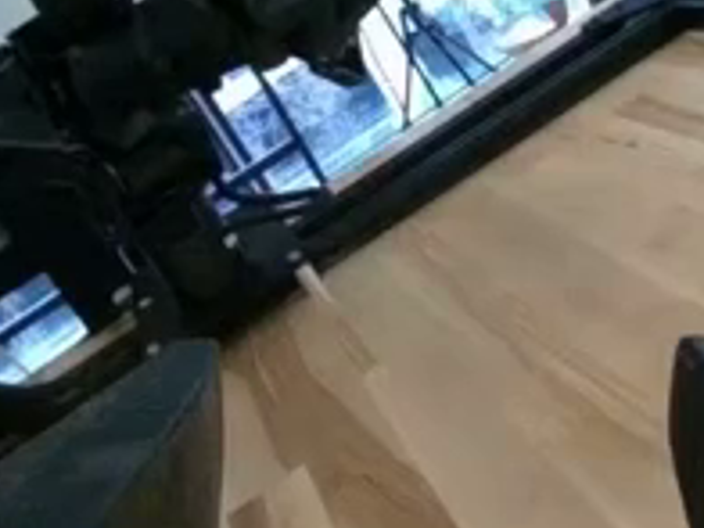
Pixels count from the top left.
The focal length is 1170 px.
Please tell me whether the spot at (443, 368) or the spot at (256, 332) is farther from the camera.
The spot at (256, 332) is deeper.
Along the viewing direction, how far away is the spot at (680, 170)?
It's 0.608 m away.
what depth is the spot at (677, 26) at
Looks like 0.792 m.
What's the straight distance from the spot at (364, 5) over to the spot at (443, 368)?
Just about 0.199 m.
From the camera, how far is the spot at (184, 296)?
About 0.766 m from the camera.
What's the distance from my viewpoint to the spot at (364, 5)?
About 0.617 m from the camera.
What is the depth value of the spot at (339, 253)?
It's 0.783 m away.
